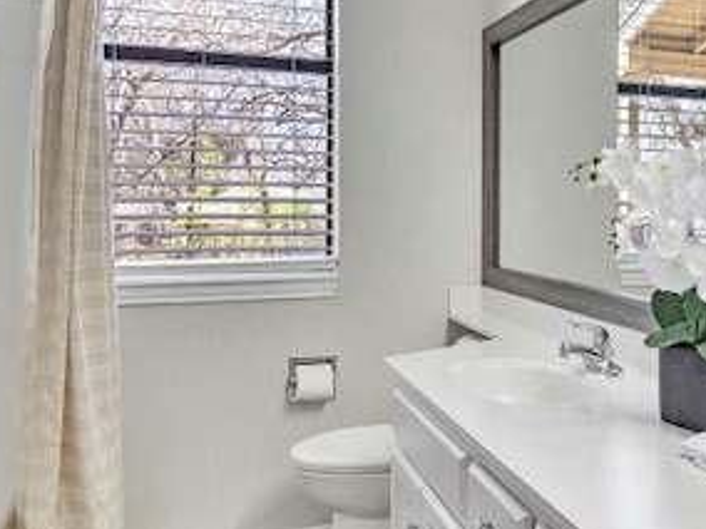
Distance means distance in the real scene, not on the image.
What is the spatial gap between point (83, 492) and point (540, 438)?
141cm

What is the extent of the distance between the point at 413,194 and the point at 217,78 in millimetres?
756

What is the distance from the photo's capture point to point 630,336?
1778mm

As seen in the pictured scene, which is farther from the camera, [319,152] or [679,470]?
[319,152]

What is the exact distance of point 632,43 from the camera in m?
1.83

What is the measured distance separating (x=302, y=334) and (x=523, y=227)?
84 centimetres

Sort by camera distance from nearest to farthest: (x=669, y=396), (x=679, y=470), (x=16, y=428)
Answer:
(x=679, y=470) < (x=669, y=396) < (x=16, y=428)

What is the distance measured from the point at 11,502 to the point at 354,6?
1786 millimetres

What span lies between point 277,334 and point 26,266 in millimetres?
790

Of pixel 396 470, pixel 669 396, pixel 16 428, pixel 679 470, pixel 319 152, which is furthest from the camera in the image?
pixel 319 152

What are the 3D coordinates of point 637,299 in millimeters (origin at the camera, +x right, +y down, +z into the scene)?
(672, 85, 1757)

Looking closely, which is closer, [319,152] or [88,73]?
[88,73]

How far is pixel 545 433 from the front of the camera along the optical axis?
1326mm

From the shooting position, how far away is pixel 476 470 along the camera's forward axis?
1.37 metres

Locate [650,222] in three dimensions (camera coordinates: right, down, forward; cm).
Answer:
(51, -7, 127)

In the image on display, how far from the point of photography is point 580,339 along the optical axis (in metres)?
2.01

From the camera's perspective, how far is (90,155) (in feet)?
7.35

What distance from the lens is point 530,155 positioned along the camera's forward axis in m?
2.41

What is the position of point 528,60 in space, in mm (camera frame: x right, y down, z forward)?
(568, -664, 2433)

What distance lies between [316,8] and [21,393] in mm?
1472

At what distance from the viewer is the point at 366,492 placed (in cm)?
226

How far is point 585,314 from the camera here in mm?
2001

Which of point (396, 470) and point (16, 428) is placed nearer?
point (396, 470)
